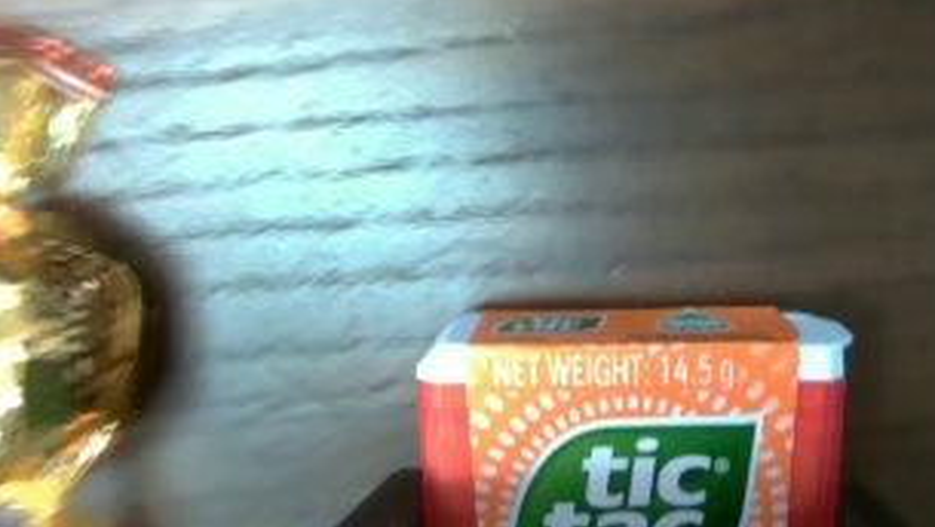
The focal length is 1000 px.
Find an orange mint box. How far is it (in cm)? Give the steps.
Location: (626, 424)
Edge pixels: (427, 516), (835, 516)
Apparent span = 835 - 427 = 408 px
Actual span ≈ 3.5 cm
Depth = focal length * actual span / apparent span = 1000 * 3.5 / 408 = 8.6 cm
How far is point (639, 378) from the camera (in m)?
0.082
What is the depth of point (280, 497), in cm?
10.6
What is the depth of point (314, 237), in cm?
10.5
